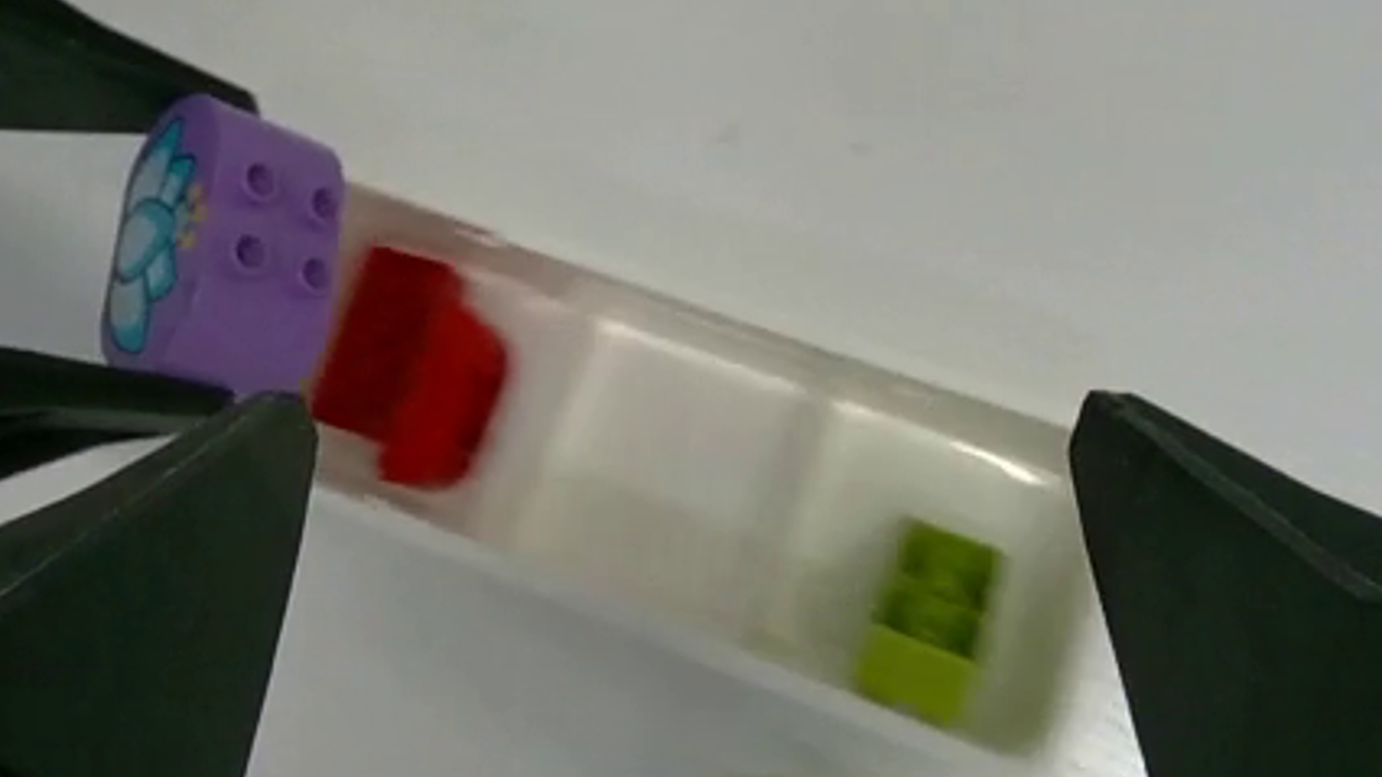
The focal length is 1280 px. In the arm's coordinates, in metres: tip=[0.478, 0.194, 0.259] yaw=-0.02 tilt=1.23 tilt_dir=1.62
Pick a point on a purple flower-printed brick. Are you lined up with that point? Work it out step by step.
Purple flower-printed brick: at (229, 222)
Where the gripper would land if lowered vertically: (853, 616)
Offset right in the image ≈ -0.110 m
Offset up in the image ≈ 0.064 m
Image right, in the arm's axes = (cos(yaw), sin(yaw)) = (cos(-0.02), sin(-0.02)) = (1.000, -0.020)
Image up, in the arm's axes = (-sin(yaw), cos(yaw)) = (0.020, 1.000)
Move = offset right × image right + offset up × image up = -0.110 × (1.000, -0.020) + 0.064 × (0.020, 1.000) = (-0.109, 0.066) m
New position = tip + move = (0.478, 0.194) + (-0.109, 0.066) = (0.369, 0.260) m
Length of the move = √((-0.109)² + 0.066²) = 0.127 m
Lined up (within 0.02 m)? 0.127 ≥ 0.02, so no
